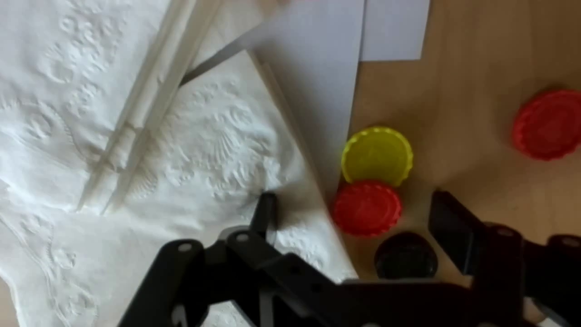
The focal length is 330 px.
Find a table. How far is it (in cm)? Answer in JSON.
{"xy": [480, 55], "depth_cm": 13.5}
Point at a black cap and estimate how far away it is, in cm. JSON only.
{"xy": [406, 255], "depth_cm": 16.6}
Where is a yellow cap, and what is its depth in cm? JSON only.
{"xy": [377, 153], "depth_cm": 14.8}
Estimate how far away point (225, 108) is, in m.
0.13
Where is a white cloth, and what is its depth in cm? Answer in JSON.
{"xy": [218, 154], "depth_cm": 14.0}
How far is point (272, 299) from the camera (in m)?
0.10
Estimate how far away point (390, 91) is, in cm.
14.0
